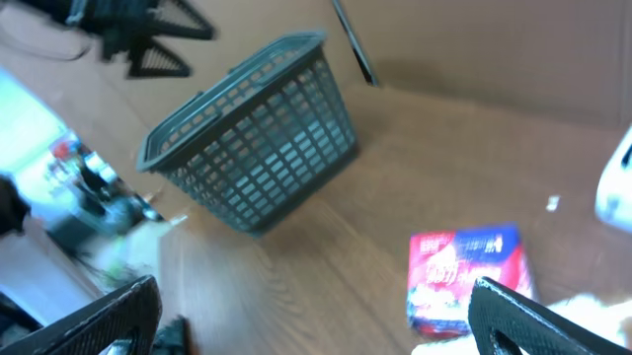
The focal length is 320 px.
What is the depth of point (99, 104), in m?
0.848
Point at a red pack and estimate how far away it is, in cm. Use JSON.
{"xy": [457, 255], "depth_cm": 39.3}
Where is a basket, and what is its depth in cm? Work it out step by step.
Position in the image: (249, 147)
Endpoints: (188, 193), (335, 83)
Apparent size = √((335 - 188)² + (193 - 83)²) = 184 px
True size ≈ 34.9 cm
Distance from the camera = focal length × true size / apparent size = 320 × 34.9 / 184 = 60.7 cm
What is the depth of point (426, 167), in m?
0.630
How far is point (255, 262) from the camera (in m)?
0.656
